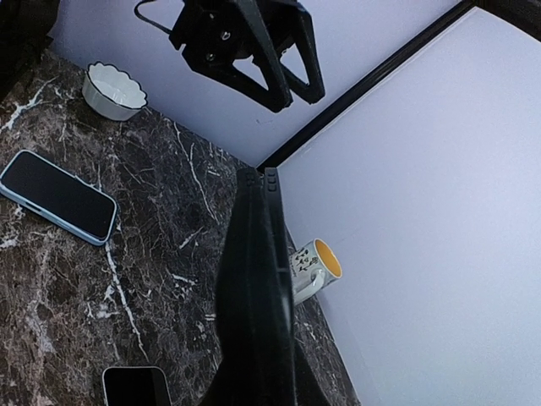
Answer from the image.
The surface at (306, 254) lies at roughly 50.6 centimeters from the camera.
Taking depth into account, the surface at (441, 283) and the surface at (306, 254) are 31.4 centimeters apart.
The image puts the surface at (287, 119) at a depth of 83.6 centimeters.
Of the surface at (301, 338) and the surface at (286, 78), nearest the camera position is the surface at (286, 78).
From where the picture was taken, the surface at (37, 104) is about 33.2 centimeters away.
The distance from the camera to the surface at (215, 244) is 49.3 centimeters.
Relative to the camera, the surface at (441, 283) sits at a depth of 51.9 centimeters.
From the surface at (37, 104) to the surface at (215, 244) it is 37.9 centimeters.
